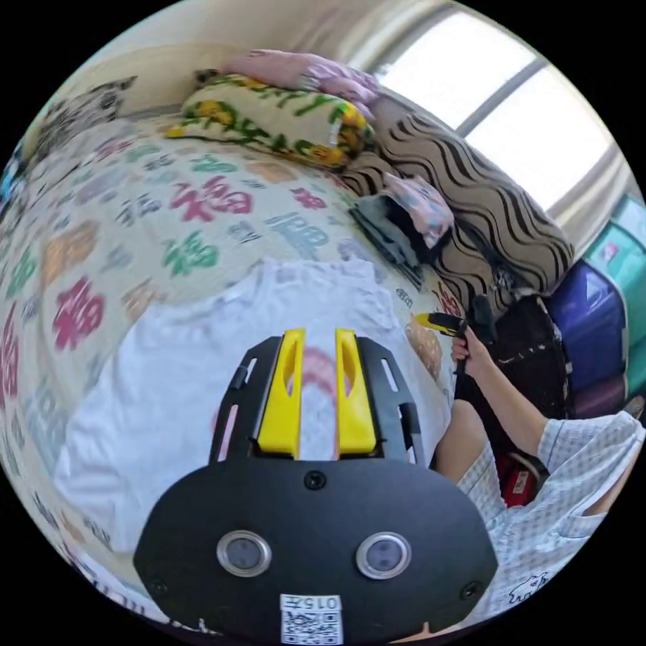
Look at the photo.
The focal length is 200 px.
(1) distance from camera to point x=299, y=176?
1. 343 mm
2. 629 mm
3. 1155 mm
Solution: 2
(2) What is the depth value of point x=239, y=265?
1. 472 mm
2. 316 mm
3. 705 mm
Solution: 2
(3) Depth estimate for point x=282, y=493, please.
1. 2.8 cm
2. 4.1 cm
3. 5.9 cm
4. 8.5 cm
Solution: 2
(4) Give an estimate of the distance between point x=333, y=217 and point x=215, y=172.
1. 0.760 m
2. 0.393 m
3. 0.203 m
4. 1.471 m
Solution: 2
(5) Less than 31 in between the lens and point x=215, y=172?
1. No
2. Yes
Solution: 2
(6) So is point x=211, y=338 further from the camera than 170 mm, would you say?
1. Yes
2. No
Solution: 1
